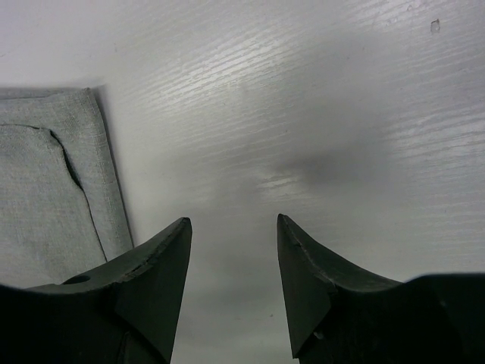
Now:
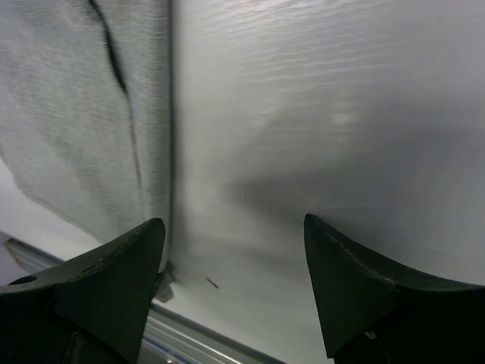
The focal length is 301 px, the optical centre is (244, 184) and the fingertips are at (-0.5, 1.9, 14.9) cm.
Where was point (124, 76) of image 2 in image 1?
[79, 177]
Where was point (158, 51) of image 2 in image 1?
[103, 154]
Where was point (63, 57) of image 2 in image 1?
[29, 173]
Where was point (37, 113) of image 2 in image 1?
[6, 222]
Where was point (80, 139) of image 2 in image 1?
[45, 235]
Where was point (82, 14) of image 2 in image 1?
[46, 143]
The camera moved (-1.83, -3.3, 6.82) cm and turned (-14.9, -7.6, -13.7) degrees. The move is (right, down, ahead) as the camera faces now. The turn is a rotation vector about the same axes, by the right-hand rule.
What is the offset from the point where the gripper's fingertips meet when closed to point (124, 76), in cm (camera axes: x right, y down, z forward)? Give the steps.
Same point in image 1: (79, 177)
Lens distortion: small, but there's too little parallax to triangulate reliably
Depth ≈ 16.2 cm
Right of the camera = (x − centre x) × depth / focal length = (124 − 244) × 16.2 / 301 = -6.5 cm
Down from the camera = (y − centre y) × depth / focal length = (76 − 184) × 16.2 / 301 = -5.8 cm
Offset = (right, down, depth) − fingertips = (-6.5, -5.8, 16.2) − (-0.5, 1.9, 14.9) = (-6.0, -7.7, 1.3) cm
Between the fingers? no
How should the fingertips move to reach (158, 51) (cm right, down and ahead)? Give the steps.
Same point in image 1: (103, 154)
Lens distortion: small
Corrected for the turn = (103, 154) rotated by (14.9, 7.6, 13.7) degrees = (161, 46)
Parallax in y = 46 − 51 = -5 px, too small to triangulate
Depth ≈ 13.9 cm
Right of the camera = (x − centre x) × depth / focal length = (158 − 244) × 13.9 / 301 = -4.0 cm
Down from the camera = (y − centre y) × depth / focal length = (51 − 184) × 13.9 / 301 = -6.1 cm
Offset = (right, down, depth) − fingertips = (-4.0, -6.1, 13.9) − (-0.5, 1.9, 14.9) = (-3.5, -8.0, -1.0) cm
Between the fingers? no
